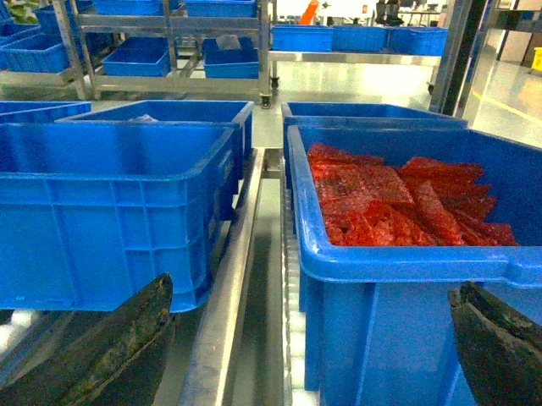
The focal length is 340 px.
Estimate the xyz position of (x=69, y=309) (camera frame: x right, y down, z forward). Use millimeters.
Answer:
(-224, 107, 366)

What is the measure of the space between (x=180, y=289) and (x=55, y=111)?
0.794 m

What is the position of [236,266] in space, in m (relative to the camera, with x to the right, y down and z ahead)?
(-0.053, 0.076, 0.451)

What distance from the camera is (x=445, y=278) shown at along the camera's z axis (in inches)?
7.50

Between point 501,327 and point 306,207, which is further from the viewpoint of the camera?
point 306,207

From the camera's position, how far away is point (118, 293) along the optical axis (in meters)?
0.369

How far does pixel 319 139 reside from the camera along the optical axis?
25.85 inches

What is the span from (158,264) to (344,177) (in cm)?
31.3

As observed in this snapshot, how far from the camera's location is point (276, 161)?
107.8 cm

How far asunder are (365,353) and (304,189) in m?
0.132

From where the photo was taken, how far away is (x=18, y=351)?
1.219 ft

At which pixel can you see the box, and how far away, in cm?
[109, 211], 33.0 cm

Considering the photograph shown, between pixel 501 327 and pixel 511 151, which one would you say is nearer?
pixel 501 327

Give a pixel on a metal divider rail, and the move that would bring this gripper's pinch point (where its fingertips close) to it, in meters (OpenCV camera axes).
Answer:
(229, 312), offset (-0.060, 0.087, 0.264)

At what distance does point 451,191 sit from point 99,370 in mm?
600

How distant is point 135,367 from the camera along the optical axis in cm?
7.9

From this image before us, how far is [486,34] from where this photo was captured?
2.594 ft

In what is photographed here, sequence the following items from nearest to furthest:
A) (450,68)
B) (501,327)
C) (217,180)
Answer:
(501,327)
(217,180)
(450,68)

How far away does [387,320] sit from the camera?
0.713 ft
